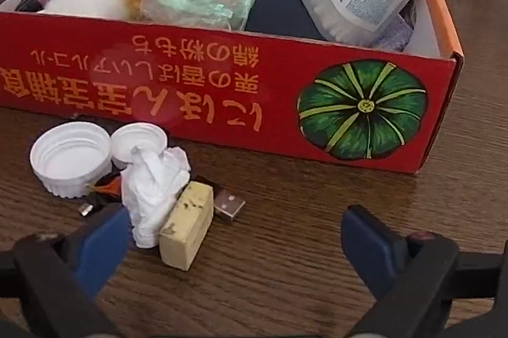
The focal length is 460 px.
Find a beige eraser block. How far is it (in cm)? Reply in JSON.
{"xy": [187, 226], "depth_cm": 17.2}
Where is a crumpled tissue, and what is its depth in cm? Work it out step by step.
Pixel: (153, 183)
Edges: (122, 178), (174, 205)
Size in the image = √((174 - 122)² + (205 - 178)²) = 59 px
Physical size ≈ 2.3 cm
Depth = focal length · physical size / size in the image = 460 · 2.3 / 59 = 17.9 cm
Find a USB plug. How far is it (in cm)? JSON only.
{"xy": [230, 205], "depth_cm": 20.4}
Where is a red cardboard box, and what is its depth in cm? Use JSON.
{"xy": [126, 79], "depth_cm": 22.1}
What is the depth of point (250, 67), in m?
0.20
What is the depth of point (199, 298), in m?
0.17
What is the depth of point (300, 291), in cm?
17.2
